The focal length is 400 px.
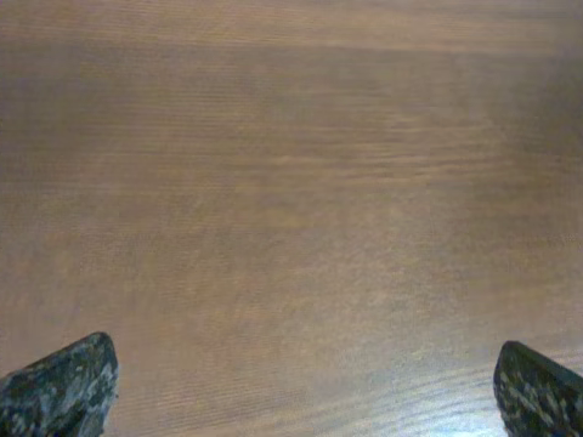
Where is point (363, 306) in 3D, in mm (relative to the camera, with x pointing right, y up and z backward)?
(48, -58, -257)

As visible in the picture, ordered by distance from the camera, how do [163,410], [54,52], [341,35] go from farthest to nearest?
1. [341,35]
2. [54,52]
3. [163,410]

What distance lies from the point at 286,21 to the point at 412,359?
25.3cm

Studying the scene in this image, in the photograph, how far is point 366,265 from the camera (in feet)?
0.861

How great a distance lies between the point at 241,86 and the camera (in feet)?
0.892

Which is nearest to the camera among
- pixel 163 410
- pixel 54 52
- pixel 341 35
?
pixel 163 410

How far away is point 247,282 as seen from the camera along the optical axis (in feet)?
0.815

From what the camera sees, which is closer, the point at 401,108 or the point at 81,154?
the point at 81,154

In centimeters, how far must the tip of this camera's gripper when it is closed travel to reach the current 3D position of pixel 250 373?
15.8

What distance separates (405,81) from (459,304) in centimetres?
16.8

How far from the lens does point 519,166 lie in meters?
0.296

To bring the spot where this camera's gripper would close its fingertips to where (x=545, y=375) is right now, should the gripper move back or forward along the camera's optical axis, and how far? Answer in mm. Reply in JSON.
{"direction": "back", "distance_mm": 20}

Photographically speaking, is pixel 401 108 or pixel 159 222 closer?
pixel 159 222

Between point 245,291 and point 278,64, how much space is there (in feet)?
0.520

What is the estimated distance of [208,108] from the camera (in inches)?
10.45

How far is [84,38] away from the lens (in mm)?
261

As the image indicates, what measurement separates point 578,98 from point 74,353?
0.394m

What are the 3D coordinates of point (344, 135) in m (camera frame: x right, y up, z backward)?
(0.038, 0.059, -0.277)

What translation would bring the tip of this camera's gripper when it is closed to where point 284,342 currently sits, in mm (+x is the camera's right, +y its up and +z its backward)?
(-8, -43, -150)

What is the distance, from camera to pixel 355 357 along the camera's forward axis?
0.821 feet

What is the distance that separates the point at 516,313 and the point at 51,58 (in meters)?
0.356

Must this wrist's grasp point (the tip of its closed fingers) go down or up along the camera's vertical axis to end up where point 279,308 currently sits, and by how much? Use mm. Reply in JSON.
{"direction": "down", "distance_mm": 23}

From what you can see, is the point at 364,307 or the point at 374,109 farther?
the point at 374,109

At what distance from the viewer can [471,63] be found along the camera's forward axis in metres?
0.306

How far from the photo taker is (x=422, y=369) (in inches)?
10.05

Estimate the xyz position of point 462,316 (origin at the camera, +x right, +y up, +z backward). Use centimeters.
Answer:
(11.9, -6.8, -26.6)

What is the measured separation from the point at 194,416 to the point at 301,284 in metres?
0.098
